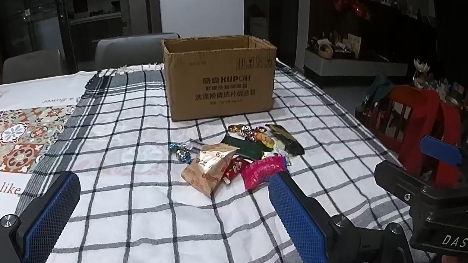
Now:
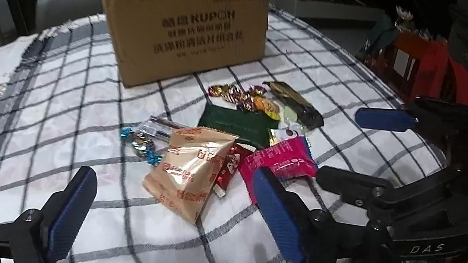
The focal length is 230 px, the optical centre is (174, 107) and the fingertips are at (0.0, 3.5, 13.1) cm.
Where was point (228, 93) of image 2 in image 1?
[241, 130]
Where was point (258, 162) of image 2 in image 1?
[252, 167]
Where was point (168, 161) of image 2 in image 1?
[198, 157]
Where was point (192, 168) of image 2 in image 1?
[212, 162]
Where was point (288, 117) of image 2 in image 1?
[278, 146]
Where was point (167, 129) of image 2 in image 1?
[199, 146]
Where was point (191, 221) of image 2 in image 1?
[208, 195]
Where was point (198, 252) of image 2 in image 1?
[210, 211]
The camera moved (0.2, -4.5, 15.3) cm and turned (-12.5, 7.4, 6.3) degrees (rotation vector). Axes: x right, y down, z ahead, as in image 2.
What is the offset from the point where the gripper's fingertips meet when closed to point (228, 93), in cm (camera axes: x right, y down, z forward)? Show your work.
Match in image 1: (241, 130)
Lens distortion: too large to triangulate
Estimated depth ≈ 28.3 cm
Right of the camera ≈ 6.9 cm
Down from the camera ≈ -1.8 cm
Offset = (right, down, depth) - fingertips = (6.9, -1.8, 28.3) - (0.0, 3.5, 13.1) = (6.9, -5.3, 15.2) cm
Would closing now pinch that exact spot? no
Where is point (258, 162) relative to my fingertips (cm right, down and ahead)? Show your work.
Match in image 1: (252, 167)
Lens distortion: small
With the camera's turn undone = (252, 167) rotated by (12.5, -7.4, -6.3) degrees = (221, 108)
Shift in y = 108 - 162 = -54 px
Pixels from centre = 108 - 107 = 1 px
Depth = (focal length * move down - pixels from centre * move ahead) / shift = (230 * (-4.5) - 1 * 15.3) / (-54) = (-1035 - 15.3) / (-54) = -1050.3 / (-54) = 19.4 cm
Right of the camera ≈ 7.6 cm
Down from the camera ≈ 5.0 cm
Offset = (right, down, depth) - fingertips = (7.6, 5.0, 19.4) - (0.0, 3.5, 13.1) = (7.6, 1.5, 6.3) cm
Would closing now pinch that exact spot? no
